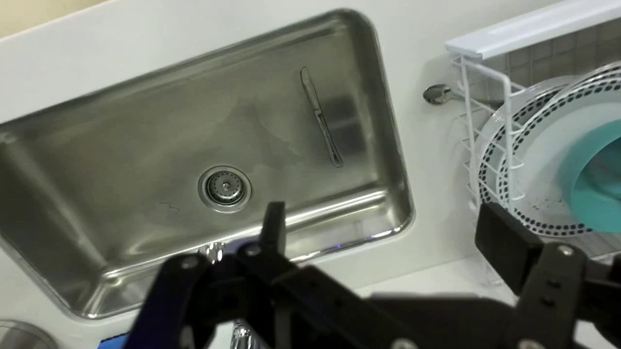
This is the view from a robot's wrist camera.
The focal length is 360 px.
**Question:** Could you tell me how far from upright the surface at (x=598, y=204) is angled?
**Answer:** 72 degrees

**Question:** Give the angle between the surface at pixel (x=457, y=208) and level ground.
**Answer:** 0 degrees

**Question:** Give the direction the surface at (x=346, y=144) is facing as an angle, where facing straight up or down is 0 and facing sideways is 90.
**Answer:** 2 degrees

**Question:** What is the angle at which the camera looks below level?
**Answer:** 62 degrees

